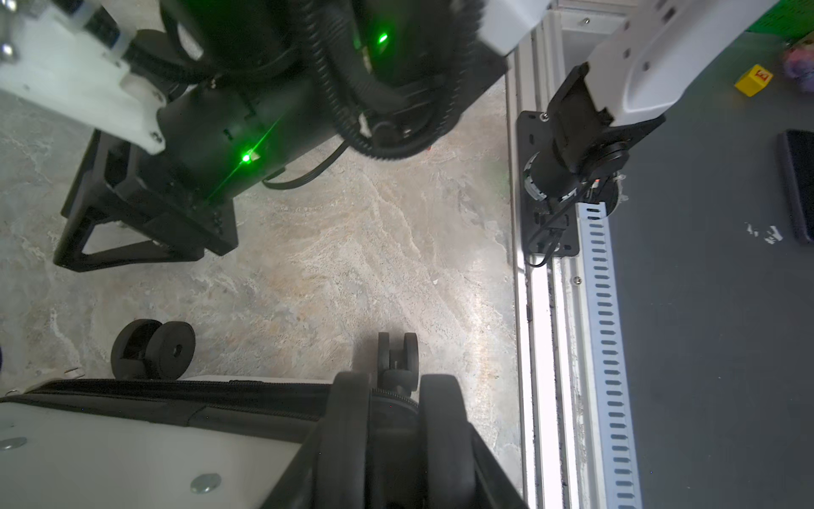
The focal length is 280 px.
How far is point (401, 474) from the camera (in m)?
0.067
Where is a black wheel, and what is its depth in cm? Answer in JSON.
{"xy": [171, 347], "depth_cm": 26.7}
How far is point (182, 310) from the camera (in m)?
0.327
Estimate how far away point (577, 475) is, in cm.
31.3
